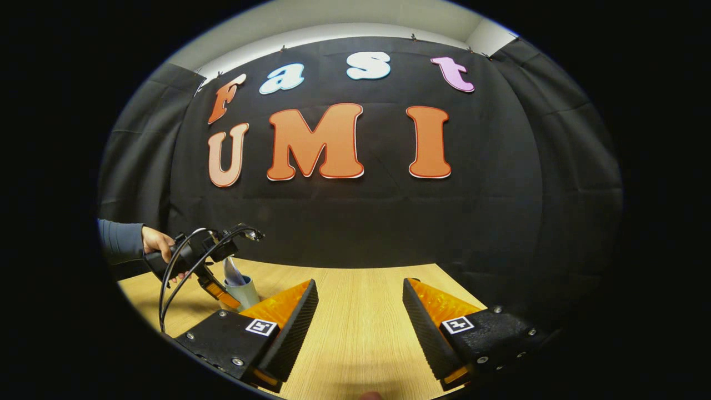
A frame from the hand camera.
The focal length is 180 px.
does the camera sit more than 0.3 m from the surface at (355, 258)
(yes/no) yes
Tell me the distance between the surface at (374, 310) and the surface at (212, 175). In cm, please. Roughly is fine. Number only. 84
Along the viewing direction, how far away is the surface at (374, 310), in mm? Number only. 336
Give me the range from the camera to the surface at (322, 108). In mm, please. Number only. 510
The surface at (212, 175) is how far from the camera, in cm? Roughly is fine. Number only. 59
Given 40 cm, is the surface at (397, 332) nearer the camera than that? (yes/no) yes
